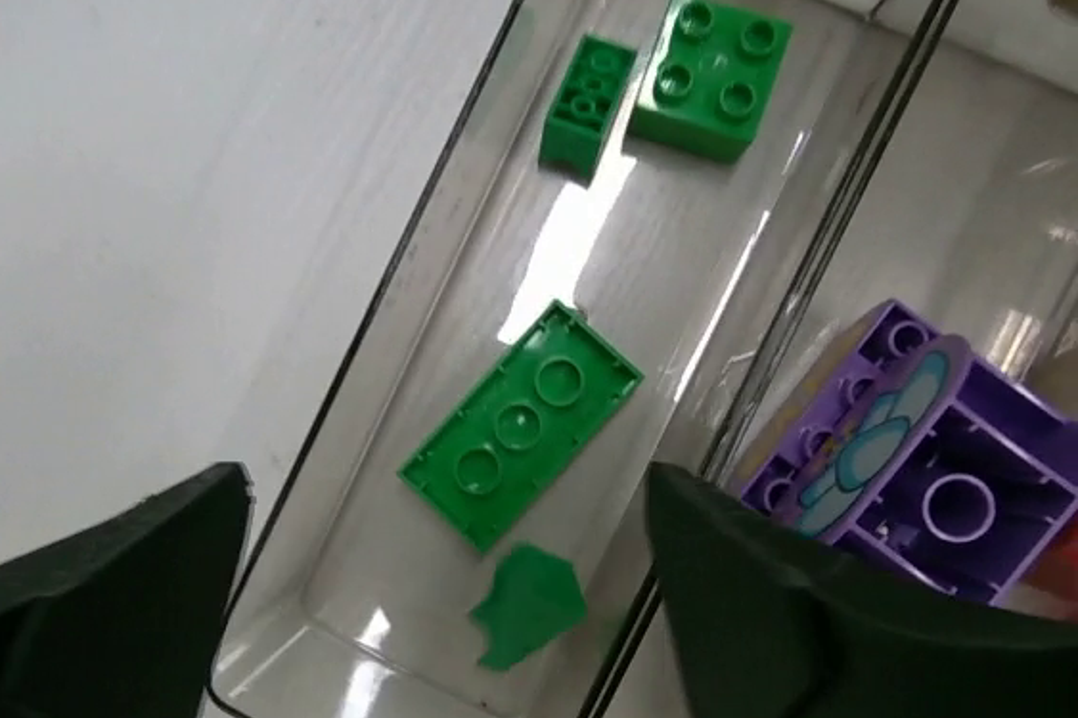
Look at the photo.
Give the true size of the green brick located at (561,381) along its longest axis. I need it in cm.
6.5 cm
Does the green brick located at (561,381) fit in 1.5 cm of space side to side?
no
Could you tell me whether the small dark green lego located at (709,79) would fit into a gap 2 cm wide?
no
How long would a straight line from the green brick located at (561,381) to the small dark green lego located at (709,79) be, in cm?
8.7 cm
